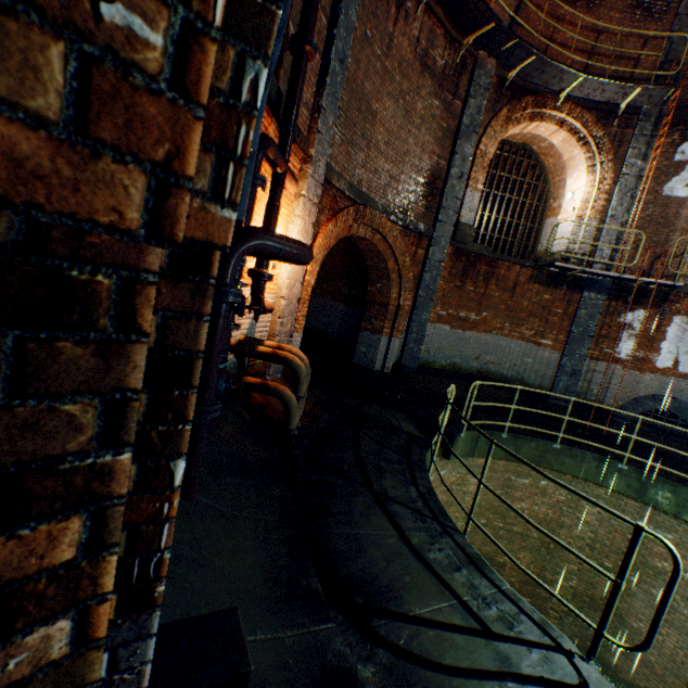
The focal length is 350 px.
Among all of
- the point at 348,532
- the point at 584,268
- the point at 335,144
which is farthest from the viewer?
the point at 584,268

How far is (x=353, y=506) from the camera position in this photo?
420 centimetres

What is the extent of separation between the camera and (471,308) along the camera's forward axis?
1166 cm

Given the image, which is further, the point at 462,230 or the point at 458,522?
the point at 462,230

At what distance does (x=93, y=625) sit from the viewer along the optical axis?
1.99 ft

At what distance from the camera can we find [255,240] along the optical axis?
2.89m

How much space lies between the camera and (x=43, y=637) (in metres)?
0.55

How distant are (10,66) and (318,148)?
22.6 ft

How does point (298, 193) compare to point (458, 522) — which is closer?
point (298, 193)

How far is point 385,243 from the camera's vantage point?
9.73m

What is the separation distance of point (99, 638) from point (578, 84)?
47.4 feet

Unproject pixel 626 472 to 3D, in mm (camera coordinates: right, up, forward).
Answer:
(6760, -3079, 8329)

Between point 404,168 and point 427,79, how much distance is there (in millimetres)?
2286

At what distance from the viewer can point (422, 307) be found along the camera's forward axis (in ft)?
35.6

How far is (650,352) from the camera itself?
35.2ft

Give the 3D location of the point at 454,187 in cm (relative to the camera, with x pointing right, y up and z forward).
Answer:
(327, 466, 1036)

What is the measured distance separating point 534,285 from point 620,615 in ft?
30.2

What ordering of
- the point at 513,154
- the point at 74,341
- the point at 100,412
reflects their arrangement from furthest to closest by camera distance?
1. the point at 513,154
2. the point at 100,412
3. the point at 74,341

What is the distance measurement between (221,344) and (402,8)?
949 centimetres

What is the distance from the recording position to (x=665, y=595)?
258cm

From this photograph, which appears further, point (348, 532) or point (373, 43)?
point (373, 43)

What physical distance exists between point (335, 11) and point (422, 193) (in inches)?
197

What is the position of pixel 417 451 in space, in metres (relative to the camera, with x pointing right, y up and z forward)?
(1.31, -1.94, 6.24)
